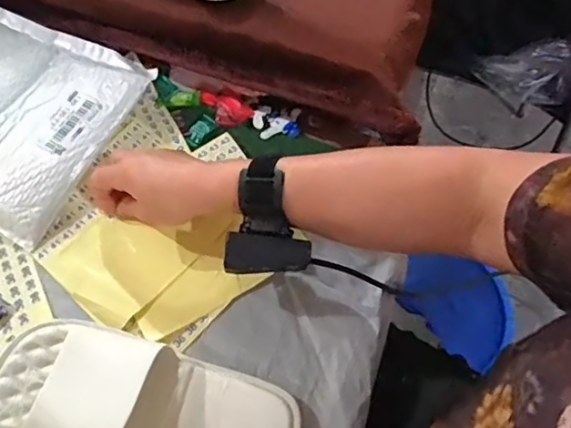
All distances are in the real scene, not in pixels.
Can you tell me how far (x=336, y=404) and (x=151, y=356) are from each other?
153 millimetres

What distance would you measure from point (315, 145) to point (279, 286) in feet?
0.567

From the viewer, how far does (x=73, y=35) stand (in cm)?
57.8

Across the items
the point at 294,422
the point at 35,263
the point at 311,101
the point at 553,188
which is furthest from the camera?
the point at 311,101

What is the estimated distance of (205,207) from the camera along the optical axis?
45.3cm

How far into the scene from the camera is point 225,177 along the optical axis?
44.5 cm

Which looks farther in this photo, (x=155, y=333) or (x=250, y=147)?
(x=250, y=147)

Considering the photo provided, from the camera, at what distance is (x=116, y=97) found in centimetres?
52.3

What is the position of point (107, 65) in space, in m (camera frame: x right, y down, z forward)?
(-0.189, -0.157, 0.549)

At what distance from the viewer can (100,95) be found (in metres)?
0.528

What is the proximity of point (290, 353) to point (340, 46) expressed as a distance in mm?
297

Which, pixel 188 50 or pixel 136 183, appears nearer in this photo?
pixel 136 183

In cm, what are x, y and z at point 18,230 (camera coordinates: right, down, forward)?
(-24.9, 1.5, 49.1)

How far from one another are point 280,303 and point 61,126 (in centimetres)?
27.4

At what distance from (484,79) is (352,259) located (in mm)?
639

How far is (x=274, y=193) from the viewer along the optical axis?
0.430 metres

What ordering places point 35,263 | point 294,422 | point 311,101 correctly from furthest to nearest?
1. point 311,101
2. point 35,263
3. point 294,422

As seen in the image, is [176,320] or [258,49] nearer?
[176,320]

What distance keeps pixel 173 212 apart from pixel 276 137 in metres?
0.170

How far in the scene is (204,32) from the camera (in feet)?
1.766

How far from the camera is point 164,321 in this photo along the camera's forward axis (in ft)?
1.520

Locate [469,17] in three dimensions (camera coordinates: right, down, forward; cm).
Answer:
(30.8, -33.1, 90.0)

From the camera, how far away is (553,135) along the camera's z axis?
1582 millimetres
